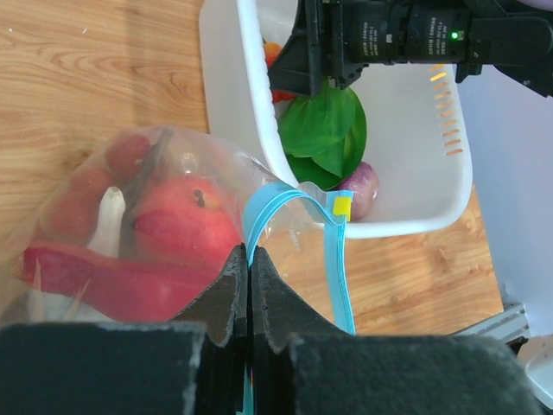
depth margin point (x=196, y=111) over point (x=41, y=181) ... 0.104 m
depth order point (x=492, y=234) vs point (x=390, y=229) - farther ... point (x=492, y=234)
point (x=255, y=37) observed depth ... 0.286 m
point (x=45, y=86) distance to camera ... 0.328 m
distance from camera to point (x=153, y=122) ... 0.382 m
